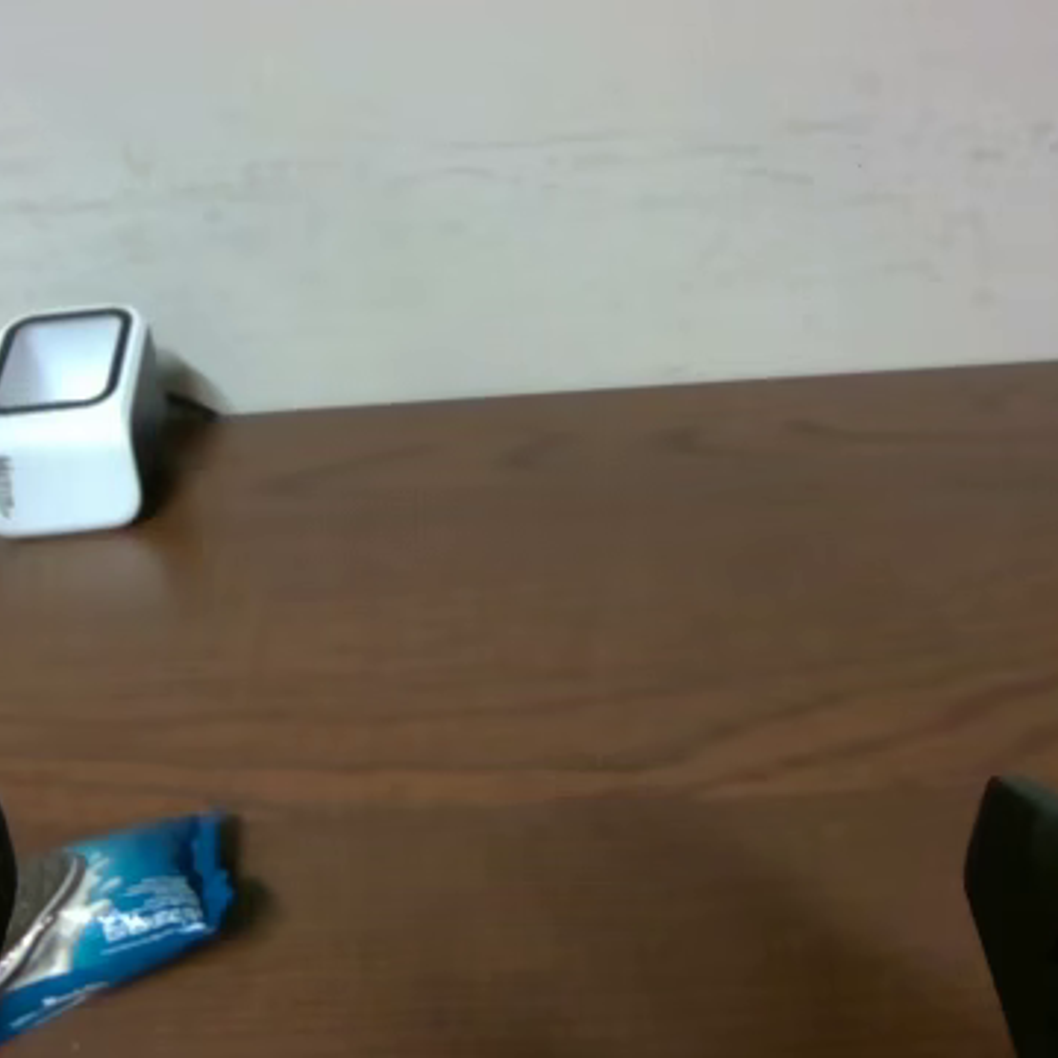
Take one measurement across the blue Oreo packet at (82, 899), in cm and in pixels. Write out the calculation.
True size ≈ 4.1 cm
Edge pixels: (58, 850), (122, 979)
Apparent size = sqrt((122 - 58)^2 + (979 - 850)^2) = 144 px
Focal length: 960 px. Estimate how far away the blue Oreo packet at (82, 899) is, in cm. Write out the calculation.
Distance = focal length * true size / apparent size = 960 * 4.1 / 144 = 27.3 cm
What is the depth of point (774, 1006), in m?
0.26
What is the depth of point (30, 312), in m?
0.60
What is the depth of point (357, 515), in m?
0.50
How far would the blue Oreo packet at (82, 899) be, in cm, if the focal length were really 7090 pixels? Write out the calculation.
Distance = focal length * true size / apparent size = 7090 * 4.1 / 144 = 201.9 cm
